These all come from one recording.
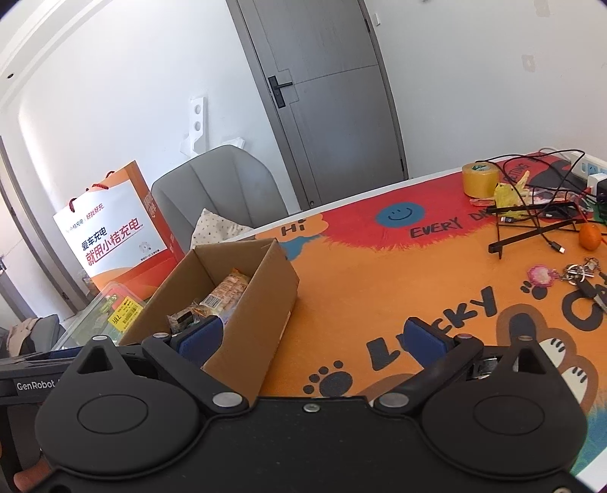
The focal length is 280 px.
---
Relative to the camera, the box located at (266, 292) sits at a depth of 0.32 meters.
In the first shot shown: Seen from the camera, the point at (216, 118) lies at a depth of 1.74 meters.
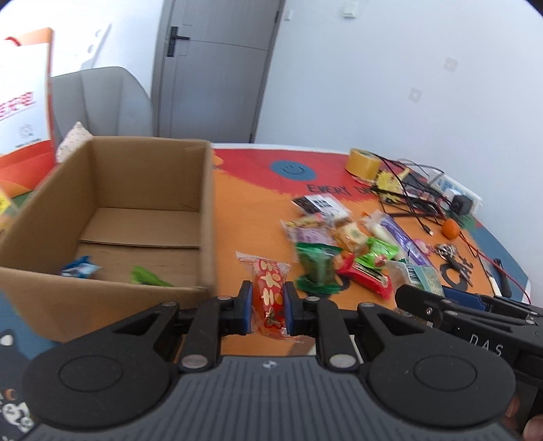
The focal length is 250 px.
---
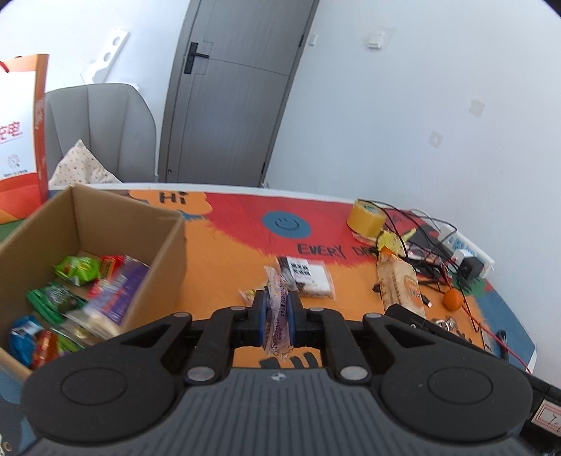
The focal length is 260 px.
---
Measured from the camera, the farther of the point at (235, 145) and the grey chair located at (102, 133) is the point at (235, 145).
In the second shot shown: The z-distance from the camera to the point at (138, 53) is 1.27 meters.
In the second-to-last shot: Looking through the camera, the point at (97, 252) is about 0.23 meters away.
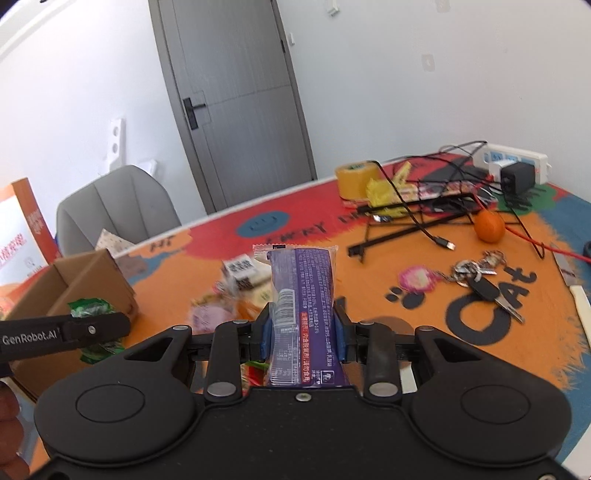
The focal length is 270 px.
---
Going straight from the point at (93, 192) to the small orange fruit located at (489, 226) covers 1.18 meters.
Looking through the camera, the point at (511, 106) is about 0.43 meters away.
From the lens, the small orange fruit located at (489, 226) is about 0.28 meters away.
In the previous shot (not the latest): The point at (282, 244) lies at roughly 0.44 meters from the camera.
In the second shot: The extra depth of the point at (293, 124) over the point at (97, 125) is 0.85 meters.
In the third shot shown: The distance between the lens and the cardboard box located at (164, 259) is 0.21 meters.
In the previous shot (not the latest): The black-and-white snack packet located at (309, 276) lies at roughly 0.34 meters from the camera.
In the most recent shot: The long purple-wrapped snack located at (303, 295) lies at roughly 0.13 meters from the camera.
